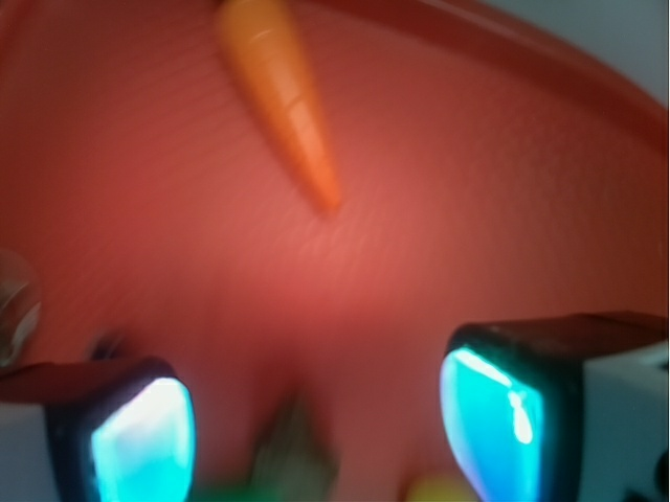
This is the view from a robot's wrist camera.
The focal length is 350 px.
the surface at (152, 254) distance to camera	0.16 m
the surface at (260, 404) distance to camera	0.15 m
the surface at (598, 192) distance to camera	0.17 m
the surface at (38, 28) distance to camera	0.16 m
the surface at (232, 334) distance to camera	0.16 m
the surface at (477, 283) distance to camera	0.16 m
